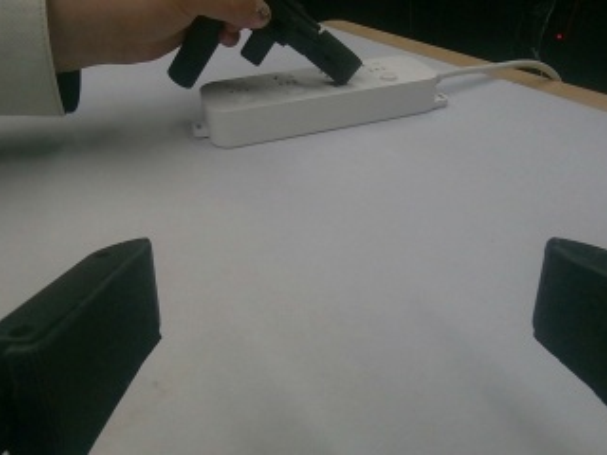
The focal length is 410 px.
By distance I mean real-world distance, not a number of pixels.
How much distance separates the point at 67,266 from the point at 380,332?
0.171 meters

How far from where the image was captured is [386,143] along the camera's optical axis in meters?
0.325

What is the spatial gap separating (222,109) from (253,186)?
7.3 centimetres

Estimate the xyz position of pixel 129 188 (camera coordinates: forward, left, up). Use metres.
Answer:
(0.283, 0.120, 0.027)

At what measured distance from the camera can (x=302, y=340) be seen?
0.606 feet

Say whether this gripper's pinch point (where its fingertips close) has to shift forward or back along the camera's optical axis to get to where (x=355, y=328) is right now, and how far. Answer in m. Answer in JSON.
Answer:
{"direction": "forward", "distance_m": 0.076}

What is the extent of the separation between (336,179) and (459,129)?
12.8 centimetres

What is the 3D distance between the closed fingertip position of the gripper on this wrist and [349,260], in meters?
0.113

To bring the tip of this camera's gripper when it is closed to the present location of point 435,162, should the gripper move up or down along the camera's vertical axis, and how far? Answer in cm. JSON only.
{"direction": "up", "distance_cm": 5.4}

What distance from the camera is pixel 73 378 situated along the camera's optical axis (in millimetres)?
61

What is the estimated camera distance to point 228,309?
19.9cm

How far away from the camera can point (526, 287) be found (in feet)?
0.678

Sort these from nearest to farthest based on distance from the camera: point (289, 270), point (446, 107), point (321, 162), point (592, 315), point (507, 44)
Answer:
point (592, 315)
point (289, 270)
point (321, 162)
point (446, 107)
point (507, 44)

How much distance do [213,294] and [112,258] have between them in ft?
0.439

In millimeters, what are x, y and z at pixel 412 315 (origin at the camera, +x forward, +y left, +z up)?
(194, -51, -41)

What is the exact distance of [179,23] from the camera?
0.950ft

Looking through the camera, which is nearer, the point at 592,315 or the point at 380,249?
the point at 592,315

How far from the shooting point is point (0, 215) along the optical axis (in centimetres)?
26.3

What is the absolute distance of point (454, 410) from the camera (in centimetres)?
15.9

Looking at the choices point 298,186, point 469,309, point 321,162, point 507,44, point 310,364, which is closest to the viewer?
point 310,364

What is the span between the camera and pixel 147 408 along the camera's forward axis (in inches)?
6.34

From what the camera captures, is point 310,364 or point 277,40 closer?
point 310,364

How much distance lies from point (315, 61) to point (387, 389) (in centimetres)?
25.3

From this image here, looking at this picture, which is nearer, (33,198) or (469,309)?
(469,309)

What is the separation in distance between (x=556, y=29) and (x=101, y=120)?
1.821 meters

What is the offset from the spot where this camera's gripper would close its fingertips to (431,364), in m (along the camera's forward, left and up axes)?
(0.062, -0.046, -0.052)

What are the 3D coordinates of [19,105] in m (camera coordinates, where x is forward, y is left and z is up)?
(0.292, 0.203, 0.088)
